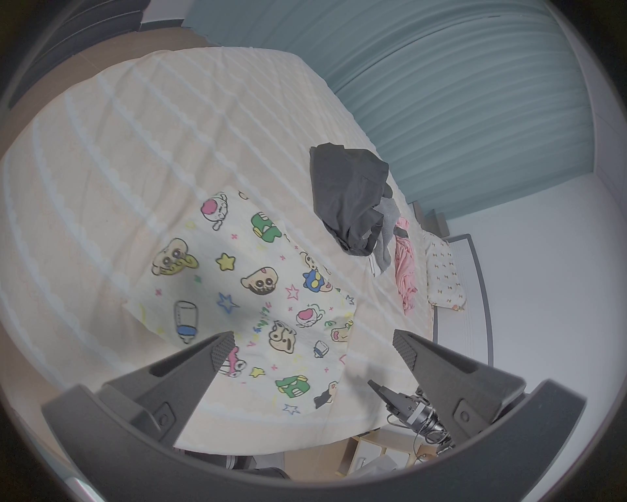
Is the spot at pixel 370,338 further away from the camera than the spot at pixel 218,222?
yes

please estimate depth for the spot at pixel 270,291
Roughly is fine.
23 centimetres

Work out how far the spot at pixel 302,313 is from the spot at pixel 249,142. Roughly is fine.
34 centimetres

